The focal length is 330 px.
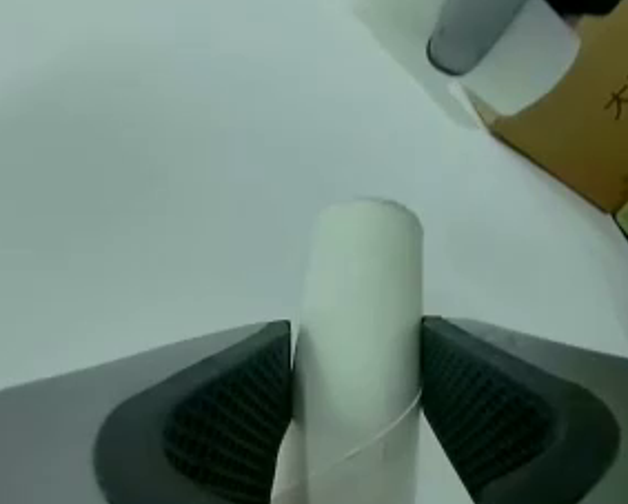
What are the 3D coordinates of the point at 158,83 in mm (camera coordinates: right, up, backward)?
(-168, 167, -307)

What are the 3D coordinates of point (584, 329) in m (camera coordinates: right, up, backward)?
(0.391, -0.138, -0.417)

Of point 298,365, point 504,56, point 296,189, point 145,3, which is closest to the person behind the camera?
point 298,365

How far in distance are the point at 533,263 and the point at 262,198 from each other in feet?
1.368

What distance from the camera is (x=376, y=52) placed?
712 mm

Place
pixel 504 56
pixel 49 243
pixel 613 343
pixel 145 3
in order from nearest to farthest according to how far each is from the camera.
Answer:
pixel 504 56, pixel 49 243, pixel 145 3, pixel 613 343

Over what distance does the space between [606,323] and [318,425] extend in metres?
0.612

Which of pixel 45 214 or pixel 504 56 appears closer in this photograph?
pixel 504 56

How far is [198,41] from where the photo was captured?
382mm

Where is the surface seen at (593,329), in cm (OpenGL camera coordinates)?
(42.0, -14.5, -42.9)

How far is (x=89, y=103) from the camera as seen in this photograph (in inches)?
9.94

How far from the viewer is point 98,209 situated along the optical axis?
215 mm

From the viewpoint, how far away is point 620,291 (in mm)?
567

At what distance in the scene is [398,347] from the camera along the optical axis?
103mm

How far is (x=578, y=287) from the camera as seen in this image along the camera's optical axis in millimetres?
480

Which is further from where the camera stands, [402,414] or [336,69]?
[336,69]

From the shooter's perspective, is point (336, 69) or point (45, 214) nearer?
point (45, 214)

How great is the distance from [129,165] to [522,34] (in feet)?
0.923

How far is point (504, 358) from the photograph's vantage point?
6.8 centimetres

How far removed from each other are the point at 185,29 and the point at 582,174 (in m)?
1.045

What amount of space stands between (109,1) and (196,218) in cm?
37.2

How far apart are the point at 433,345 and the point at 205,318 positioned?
16.0 centimetres

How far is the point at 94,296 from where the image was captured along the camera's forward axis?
18.9 cm
